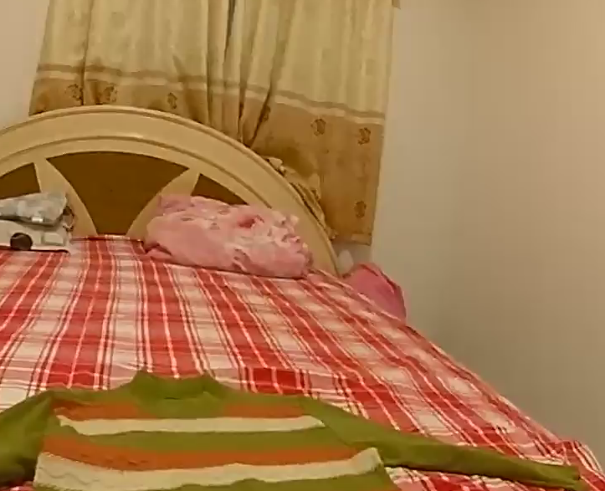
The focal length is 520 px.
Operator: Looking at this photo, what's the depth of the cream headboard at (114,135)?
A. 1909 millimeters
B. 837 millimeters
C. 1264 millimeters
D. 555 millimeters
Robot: A. 1909 millimeters
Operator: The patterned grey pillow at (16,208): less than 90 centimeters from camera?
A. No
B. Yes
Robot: A. No
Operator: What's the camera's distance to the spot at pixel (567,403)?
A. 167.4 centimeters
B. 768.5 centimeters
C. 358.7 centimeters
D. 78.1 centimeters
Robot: A. 167.4 centimeters
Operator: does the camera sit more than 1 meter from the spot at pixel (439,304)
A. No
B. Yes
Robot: B. Yes
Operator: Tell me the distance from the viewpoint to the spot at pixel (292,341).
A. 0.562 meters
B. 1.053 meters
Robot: B. 1.053 meters
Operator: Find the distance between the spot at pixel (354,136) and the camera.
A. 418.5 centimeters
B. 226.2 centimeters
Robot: B. 226.2 centimeters
